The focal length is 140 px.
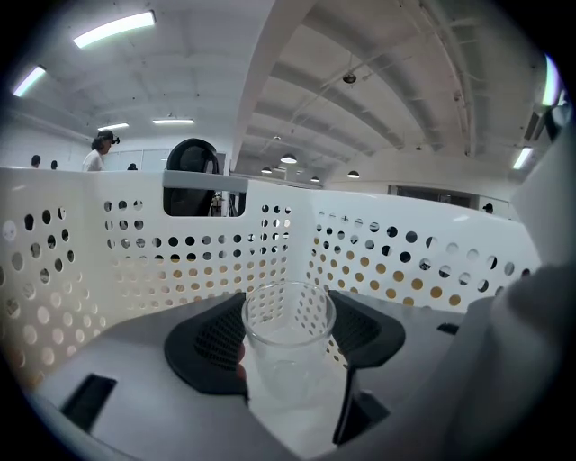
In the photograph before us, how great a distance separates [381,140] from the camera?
4.327m

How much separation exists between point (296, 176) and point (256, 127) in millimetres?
3457

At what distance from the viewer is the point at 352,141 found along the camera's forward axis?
4.987 m

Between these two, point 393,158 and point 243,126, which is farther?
point 393,158

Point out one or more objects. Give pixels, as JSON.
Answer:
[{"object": "clear plastic cup", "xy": [289, 360]}, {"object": "basket wall", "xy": [135, 262]}]

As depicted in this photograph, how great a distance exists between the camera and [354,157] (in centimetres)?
635.1

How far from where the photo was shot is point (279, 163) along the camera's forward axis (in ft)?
22.171

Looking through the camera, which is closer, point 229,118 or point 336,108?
point 336,108

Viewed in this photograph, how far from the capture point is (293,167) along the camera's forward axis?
707.5 cm

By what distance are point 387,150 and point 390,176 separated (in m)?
1.215

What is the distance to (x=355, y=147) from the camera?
5.185m

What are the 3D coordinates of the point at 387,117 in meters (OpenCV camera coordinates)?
(3.087, -3.363, 2.876)

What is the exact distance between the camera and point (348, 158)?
6.613 metres

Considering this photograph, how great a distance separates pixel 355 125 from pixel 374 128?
2.170 feet

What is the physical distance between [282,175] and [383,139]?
517.5cm

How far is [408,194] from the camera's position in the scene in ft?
17.991

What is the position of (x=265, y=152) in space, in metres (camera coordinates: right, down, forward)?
(-1.001, -3.704, 6.181)

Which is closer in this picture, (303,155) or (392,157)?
(392,157)
